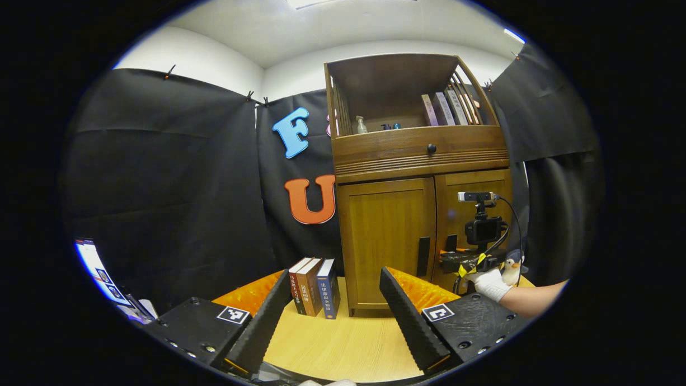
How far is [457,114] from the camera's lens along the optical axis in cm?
56.6

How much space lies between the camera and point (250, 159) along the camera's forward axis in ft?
3.057

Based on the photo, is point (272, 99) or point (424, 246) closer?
point (424, 246)

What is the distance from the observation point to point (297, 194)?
0.994 metres

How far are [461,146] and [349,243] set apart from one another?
448mm

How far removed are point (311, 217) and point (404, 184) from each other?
66.0cm

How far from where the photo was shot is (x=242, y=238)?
2.640 feet

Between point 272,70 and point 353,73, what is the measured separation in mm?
1584

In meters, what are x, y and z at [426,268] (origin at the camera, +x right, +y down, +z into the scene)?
(0.243, 0.247, 0.439)

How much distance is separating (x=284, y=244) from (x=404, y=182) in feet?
2.855

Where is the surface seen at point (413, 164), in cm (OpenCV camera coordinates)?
(18.5, -8.4, 44.0)

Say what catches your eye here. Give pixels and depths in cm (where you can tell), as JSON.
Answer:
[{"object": "small penguin toy", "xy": [511, 267]}, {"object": "wooden shoe cabinet", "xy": [424, 163], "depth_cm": 43.3}, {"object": "table", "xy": [340, 347]}]

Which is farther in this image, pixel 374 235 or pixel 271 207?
pixel 271 207

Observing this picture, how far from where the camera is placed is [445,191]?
424 millimetres

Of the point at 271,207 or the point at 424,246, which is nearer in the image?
the point at 424,246

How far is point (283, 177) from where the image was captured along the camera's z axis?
1.008m

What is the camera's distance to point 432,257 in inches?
17.22

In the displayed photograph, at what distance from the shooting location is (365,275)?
1.618 ft
